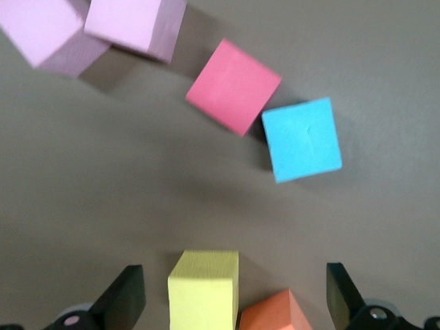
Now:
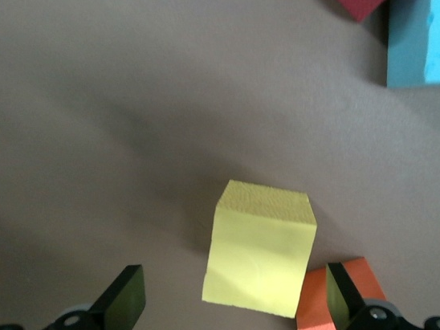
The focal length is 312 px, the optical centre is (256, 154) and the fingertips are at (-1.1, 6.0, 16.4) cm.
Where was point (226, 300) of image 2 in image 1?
out of view
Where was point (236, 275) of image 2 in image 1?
[189, 320]
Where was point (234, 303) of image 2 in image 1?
out of view
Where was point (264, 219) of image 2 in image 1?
[198, 281]
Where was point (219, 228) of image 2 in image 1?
[172, 291]
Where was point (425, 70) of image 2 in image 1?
[275, 174]
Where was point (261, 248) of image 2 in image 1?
[201, 300]
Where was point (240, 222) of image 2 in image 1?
[184, 285]
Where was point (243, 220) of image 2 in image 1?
[186, 284]
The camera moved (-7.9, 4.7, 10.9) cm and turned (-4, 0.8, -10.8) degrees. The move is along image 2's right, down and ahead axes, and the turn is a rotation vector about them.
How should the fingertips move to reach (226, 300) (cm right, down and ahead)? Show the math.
In image 1: out of view, so can't triangulate
Depth: about 18.6 cm
Right of the camera = (x - centre x) * depth / focal length = (226 - 256) * 18.6 / 312 = -1.8 cm
Down from the camera = (y - centre y) * depth / focal length = (300 - 154) * 18.6 / 312 = 8.7 cm
From the fingertips = (right, down, depth) - fingertips = (-1.8, 8.7, 18.6) - (-1.1, 6.0, 16.4) = (-0.7, 2.7, 2.2) cm
Would closing now pinch that exact spot? no
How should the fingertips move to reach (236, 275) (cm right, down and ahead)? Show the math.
In image 1: (189, 320)
Lens distortion: small
With the camera's turn undone = (189, 320) rotated by (4, -0.8, 10.8) degrees = (160, 278)
Parallax in x = 160 - 236 = -76 px
Pixels from centre = 160 - 256 = -96 px
Depth = (focal length * move right - pixels from centre * move ahead) / parallax = (312 * (-7.9) - (-96) * 10.9) / (-76) = (-2464.8 - (-1046.4)) / (-76) = -1418.4 / (-76) = 18.7 cm
Right of the camera = (x - centre x) * depth / focal length = (236 - 256) * 18.7 / 312 = -1.2 cm
Down from the camera = (y - centre y) * depth / focal length = (275 - 154) * 18.7 / 312 = 7.3 cm
From the fingertips = (right, down, depth) - fingertips = (-1.2, 7.3, 18.7) - (-1.1, 6.0, 16.4) = (-0.1, 1.3, 2.3) cm
Would closing now pinch that exact spot? no
